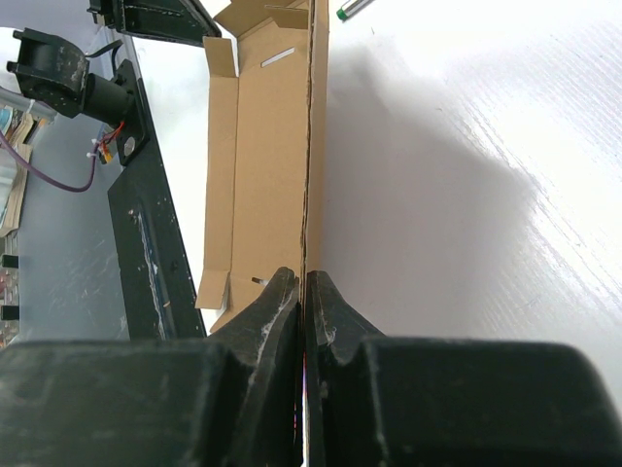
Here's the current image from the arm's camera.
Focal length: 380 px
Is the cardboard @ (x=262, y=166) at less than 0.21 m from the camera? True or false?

False.

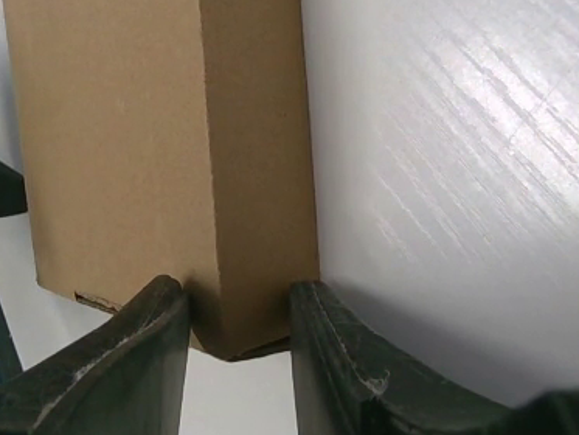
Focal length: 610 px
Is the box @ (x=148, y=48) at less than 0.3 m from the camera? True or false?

True.

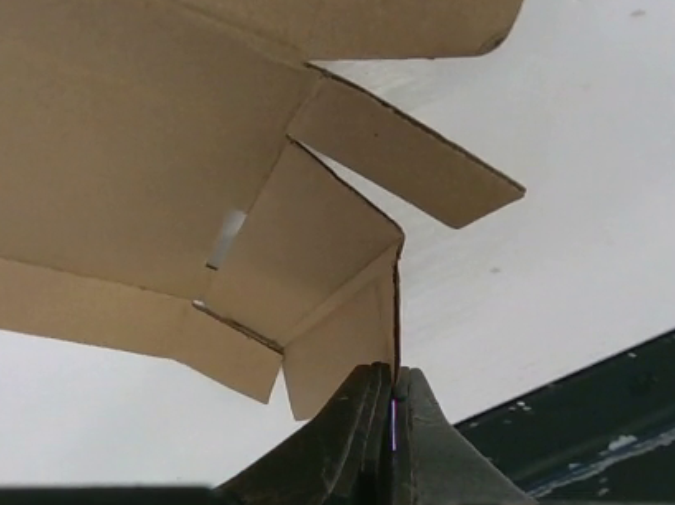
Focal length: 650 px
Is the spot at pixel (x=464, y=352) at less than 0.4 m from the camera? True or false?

True.

